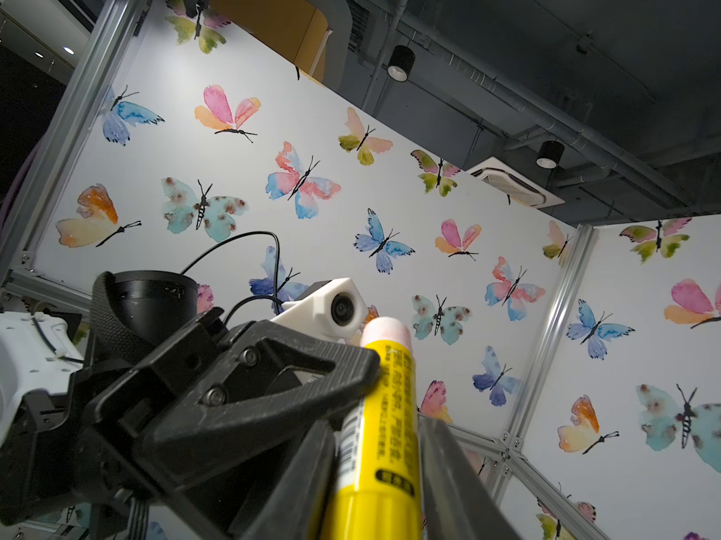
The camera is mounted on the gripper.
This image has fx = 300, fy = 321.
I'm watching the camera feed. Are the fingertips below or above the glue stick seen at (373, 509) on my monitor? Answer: above
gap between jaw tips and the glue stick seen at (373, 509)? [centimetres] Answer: about 3.1 cm
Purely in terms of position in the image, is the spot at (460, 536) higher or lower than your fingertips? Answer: lower
